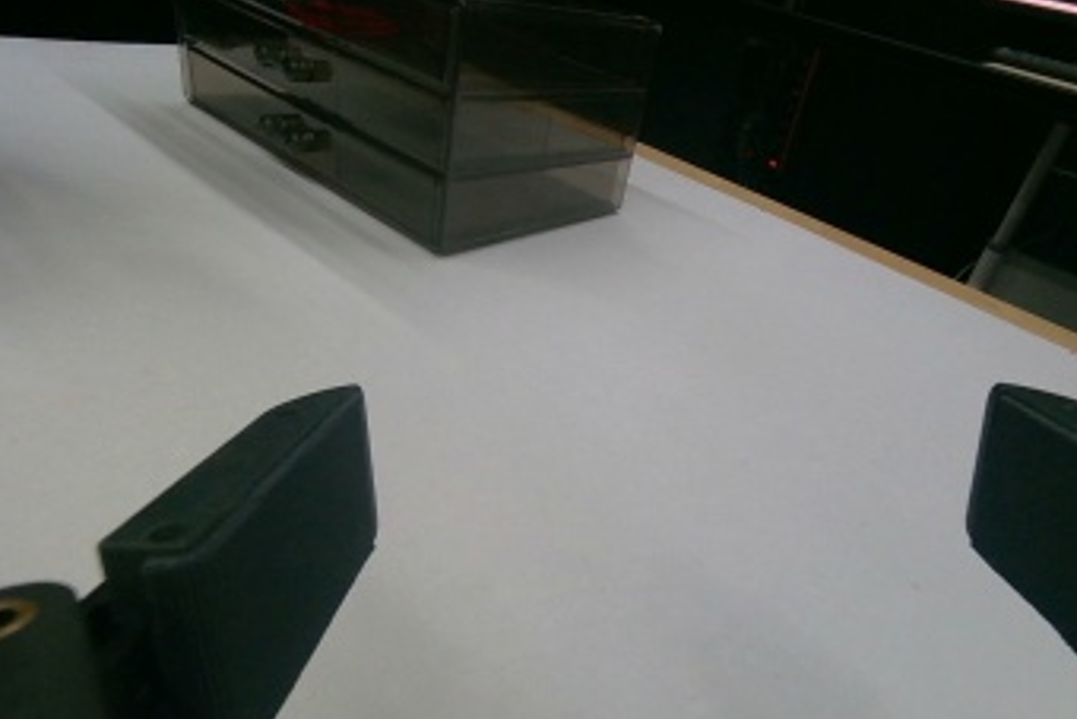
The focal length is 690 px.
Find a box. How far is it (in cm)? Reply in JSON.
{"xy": [448, 99], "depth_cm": 27.2}
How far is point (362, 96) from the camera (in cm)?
30.5
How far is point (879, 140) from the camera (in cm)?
182.2
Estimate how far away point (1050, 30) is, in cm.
142.4
